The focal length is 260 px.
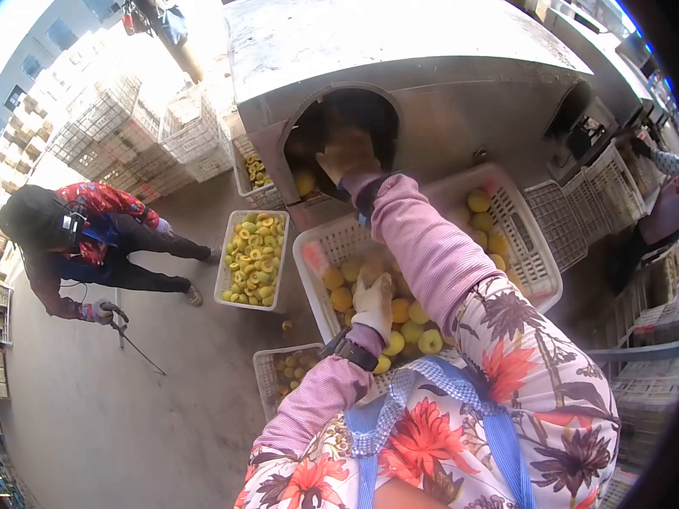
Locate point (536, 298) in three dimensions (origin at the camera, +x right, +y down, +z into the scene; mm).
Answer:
(491, 105, 500)

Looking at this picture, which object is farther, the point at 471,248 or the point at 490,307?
the point at 471,248

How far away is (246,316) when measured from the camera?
1432 mm

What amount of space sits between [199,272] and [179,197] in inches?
30.39

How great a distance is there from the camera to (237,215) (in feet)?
4.54

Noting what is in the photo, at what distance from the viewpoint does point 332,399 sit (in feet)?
1.00

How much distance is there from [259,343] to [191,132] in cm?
139.7

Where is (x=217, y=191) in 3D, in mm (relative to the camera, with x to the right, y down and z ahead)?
(-920, -485, 1800)

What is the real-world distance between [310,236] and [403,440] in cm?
38.6

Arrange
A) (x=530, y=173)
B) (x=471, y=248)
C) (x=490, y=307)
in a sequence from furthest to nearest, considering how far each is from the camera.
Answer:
(x=530, y=173), (x=471, y=248), (x=490, y=307)

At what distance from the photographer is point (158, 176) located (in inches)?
63.09

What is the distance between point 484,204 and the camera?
0.61 m

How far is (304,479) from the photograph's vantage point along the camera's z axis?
18.3 cm

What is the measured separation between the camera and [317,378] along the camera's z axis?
0.32 m

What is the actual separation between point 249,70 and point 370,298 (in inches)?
14.60

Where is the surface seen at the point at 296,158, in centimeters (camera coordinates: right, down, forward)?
(-7.3, -17.2, 44.0)

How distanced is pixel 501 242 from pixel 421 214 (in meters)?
0.41

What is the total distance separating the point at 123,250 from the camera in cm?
90.2

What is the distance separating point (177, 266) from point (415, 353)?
1.68 meters

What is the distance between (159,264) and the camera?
1613mm

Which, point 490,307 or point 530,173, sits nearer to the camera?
point 490,307

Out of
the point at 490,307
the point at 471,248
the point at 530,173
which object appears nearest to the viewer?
the point at 490,307
